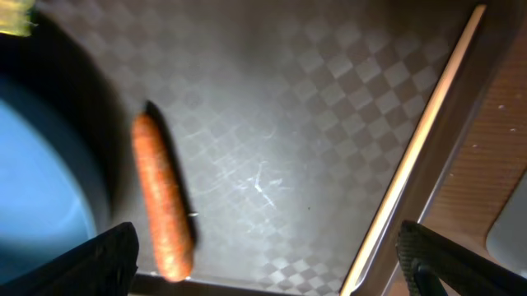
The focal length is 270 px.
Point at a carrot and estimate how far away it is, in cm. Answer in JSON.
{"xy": [165, 210], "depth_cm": 18.7}
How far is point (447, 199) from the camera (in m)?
0.199
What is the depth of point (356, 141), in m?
0.182
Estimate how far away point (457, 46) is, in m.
0.155
